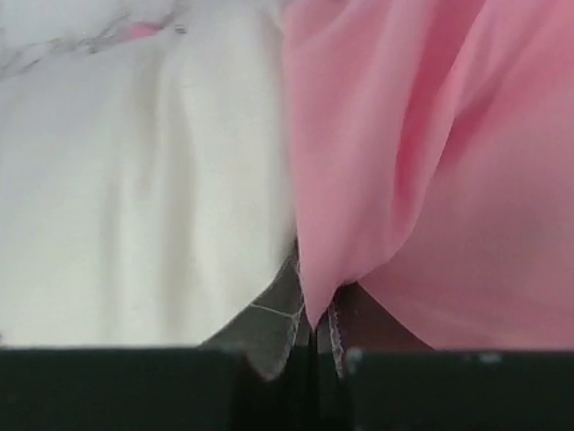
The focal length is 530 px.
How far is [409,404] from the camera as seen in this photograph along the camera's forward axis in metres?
0.032

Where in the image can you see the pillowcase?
(567, 124)

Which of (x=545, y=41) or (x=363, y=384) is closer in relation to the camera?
(x=363, y=384)

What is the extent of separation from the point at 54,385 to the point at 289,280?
0.079 metres

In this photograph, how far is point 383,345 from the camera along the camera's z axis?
78 mm

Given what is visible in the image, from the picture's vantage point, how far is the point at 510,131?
0.175 metres

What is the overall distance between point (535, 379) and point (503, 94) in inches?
6.36

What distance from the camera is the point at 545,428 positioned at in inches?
1.21

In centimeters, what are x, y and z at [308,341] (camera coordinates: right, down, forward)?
(0.3, 1.9, 8.3)

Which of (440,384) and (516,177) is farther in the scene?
(516,177)

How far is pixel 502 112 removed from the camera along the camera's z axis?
175 millimetres

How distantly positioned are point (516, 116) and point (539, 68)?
0.059ft

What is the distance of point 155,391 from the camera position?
0.111 feet

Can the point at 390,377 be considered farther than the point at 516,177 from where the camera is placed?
No

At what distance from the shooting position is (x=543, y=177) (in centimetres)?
17.4

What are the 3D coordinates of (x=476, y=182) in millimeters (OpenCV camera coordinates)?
(66, -11, 177)

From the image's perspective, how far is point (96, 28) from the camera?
372 mm

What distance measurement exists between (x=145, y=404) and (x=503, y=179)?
167mm

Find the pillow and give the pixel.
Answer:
(110,218)
